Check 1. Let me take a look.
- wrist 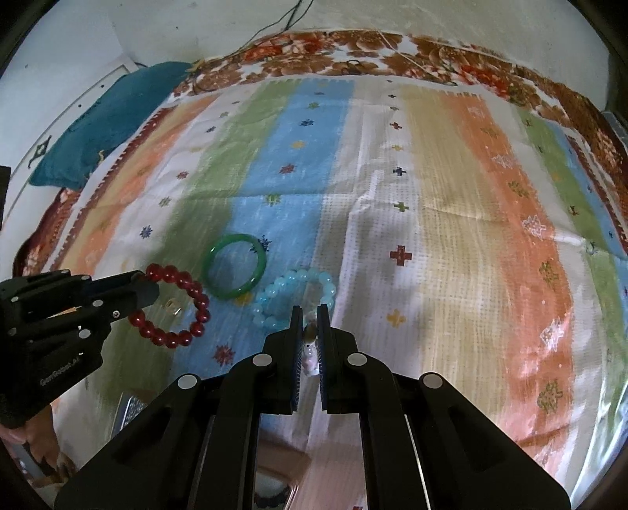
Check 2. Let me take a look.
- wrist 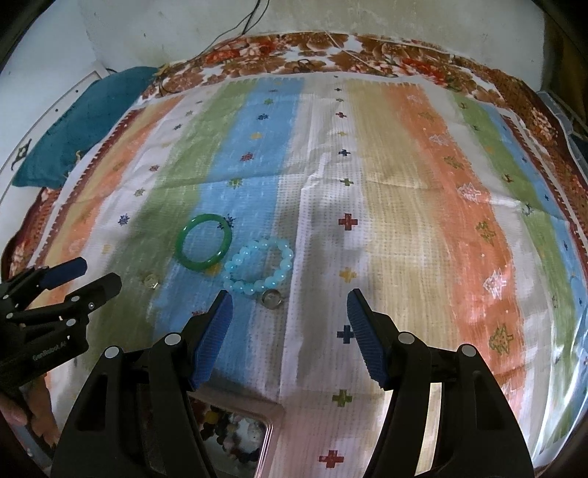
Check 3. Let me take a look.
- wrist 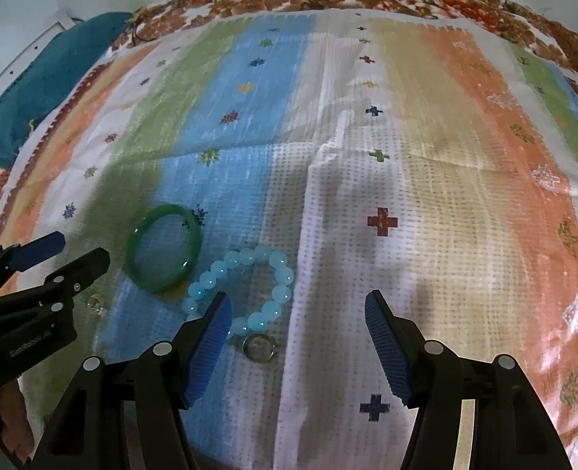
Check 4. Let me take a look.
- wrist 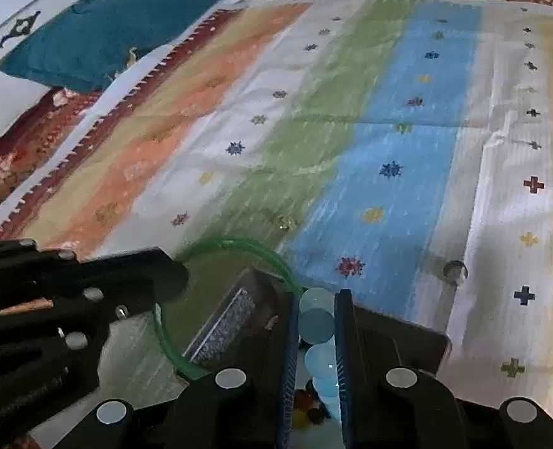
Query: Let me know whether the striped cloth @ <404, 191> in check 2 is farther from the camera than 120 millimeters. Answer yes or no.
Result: Yes
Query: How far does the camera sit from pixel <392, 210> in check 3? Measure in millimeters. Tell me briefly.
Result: Roughly 168 millimeters.
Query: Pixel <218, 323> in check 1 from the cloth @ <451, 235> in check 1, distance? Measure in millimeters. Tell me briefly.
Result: They're about 242 millimeters apart.
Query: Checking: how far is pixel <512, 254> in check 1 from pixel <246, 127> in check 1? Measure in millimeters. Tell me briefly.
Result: About 439 millimeters.
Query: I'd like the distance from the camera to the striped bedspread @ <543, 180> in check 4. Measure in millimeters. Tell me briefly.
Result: The camera is 292 millimeters from the striped bedspread @ <543, 180> in check 4.
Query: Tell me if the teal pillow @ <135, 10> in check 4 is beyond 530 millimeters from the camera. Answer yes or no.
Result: Yes
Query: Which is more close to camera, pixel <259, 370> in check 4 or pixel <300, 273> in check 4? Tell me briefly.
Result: The nearer one is pixel <259, 370> in check 4.
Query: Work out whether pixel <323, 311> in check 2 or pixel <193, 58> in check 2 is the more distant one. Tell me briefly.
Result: Pixel <193, 58> in check 2 is deeper.
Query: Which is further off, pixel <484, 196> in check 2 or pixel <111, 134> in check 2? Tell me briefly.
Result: Probably pixel <111, 134> in check 2.
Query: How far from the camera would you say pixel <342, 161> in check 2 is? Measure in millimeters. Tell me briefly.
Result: Roughly 283 millimeters.
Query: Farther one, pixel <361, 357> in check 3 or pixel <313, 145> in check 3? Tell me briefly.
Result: Pixel <313, 145> in check 3 is further.
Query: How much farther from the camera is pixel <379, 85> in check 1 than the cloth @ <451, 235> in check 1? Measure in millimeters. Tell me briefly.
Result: 192 millimeters.
